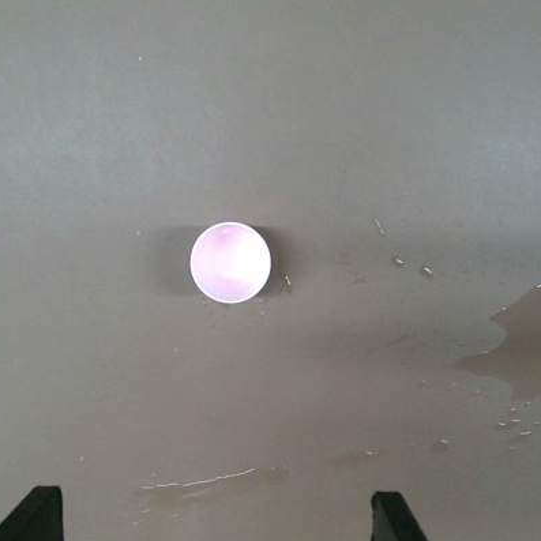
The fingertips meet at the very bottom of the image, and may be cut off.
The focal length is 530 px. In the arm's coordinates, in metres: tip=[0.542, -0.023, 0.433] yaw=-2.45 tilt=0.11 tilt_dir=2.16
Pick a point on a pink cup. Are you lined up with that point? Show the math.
Pink cup: at (230, 260)
Where the gripper would land: (247, 297)
Offset right in the image ≈ -0.016 m
Offset up in the image ≈ 0.043 m
Image right, in the arm's axes = (cos(yaw), sin(yaw)) = (cos(-2.45), sin(-2.45)) = (-0.770, -0.638)
Image up, in the arm's axes = (-sin(yaw), cos(yaw)) = (0.638, -0.770)
Move = offset right × image right + offset up × image up = -0.016 × (-0.770, -0.638) + 0.043 × (0.638, -0.770) = (0.040, -0.023) m
Goal = tip + move = (0.542, -0.023) + (0.040, -0.023) = (0.582, -0.046) m
Distance to move = √(0.040² + (-0.023)²) = 0.046 m
Lined up (within 0.02 m)? 0.046 ≥ 0.02, so no
